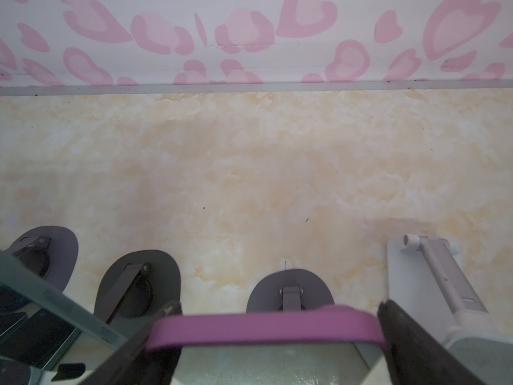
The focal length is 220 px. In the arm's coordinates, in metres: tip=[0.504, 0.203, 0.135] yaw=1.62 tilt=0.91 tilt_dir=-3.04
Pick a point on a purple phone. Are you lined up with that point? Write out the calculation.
Purple phone: pixel (264, 326)
Where the gripper would land, going straight down: (275, 314)
Gap right in the picture ~ 0.000 m
Gap up in the picture ~ -0.001 m
Picture right, in the arm's axes = (cos(yaw), sin(yaw)) = (cos(1.62), sin(1.62)) = (-0.049, 0.999)
Picture up, in the arm's axes = (-sin(yaw), cos(yaw)) = (-0.999, -0.049)
Move = gap right * picture right + gap up * picture up = 0.000 * (-0.049, 0.999) + (-0.001) * (-0.999, -0.049) = (0.001, 0.000) m
New position = tip + move = (0.504, 0.203) + (0.001, 0.000) = (0.505, 0.203) m
Distance to move = sqrt(0.001**2 + 0.000**2) = 0.001 m
Lined up (within 0.02 m)? 0.001 < 0.02, so yes
